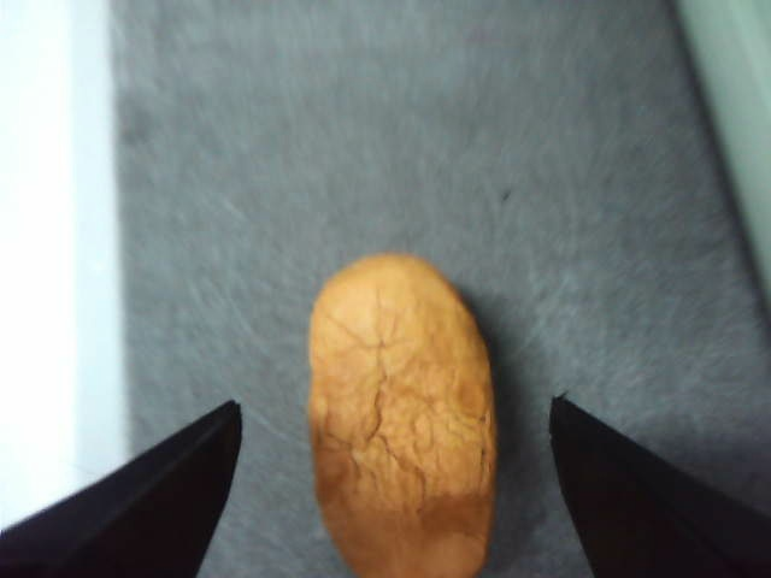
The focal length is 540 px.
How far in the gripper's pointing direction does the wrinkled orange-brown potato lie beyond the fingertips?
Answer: 0.014 metres
